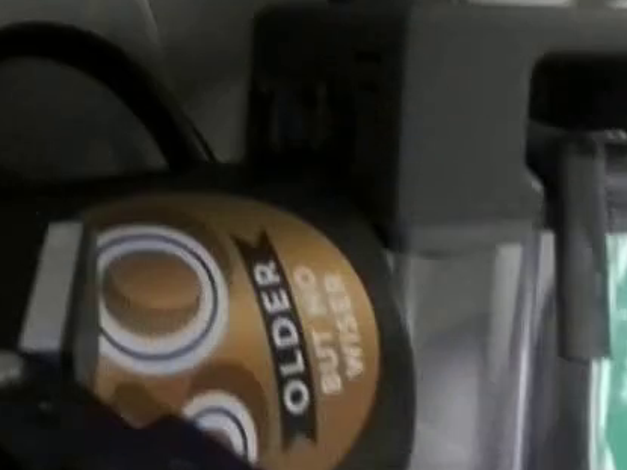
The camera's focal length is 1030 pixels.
Between the surface at (177,118) and the surface at (185,371), what's closest to the camera?
Answer:
surface at (185,371)
Depth reading at the black mug located at (195,295), in cm? Round it. Just the number.
Answer:
19
Camera-to-surface at (159,393) range, in cm? Round it. Just the number.
Answer:
19
quick q: the surface at (494,432) under 10 centimetres from the cam? (yes/no)
Answer:
no
Work out how far the surface at (464,103) is from the camera's viewpoint. (Unit: cm) Round it. Just the number.
Answer:
23
